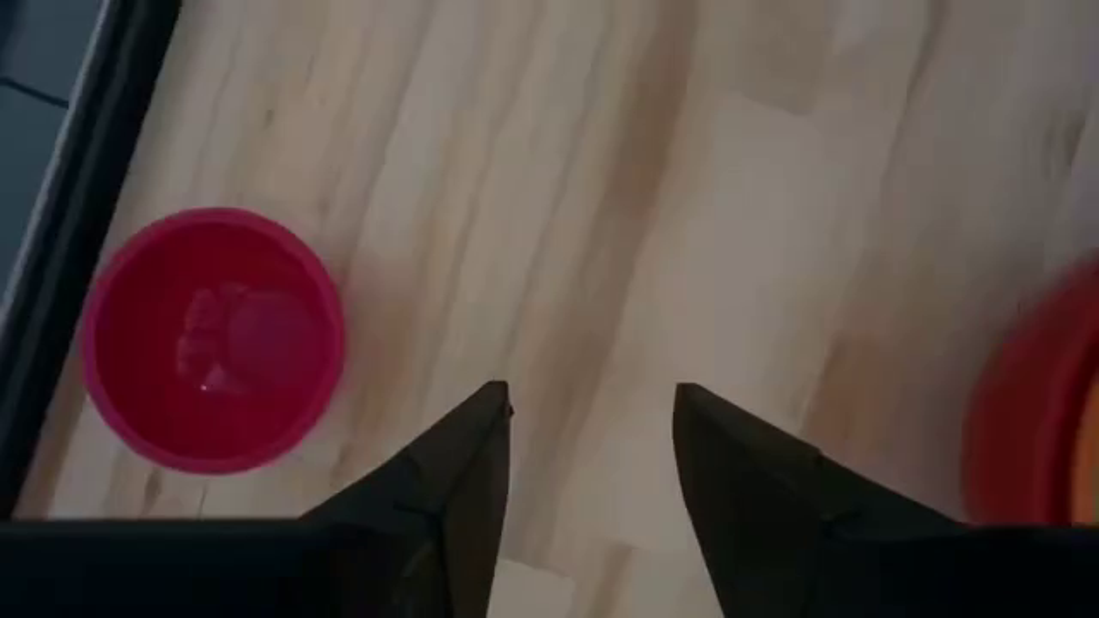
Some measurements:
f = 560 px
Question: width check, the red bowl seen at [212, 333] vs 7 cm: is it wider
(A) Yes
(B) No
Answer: (A) Yes

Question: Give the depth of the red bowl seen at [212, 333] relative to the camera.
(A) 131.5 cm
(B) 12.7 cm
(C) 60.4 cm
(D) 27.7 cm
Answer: (D) 27.7 cm

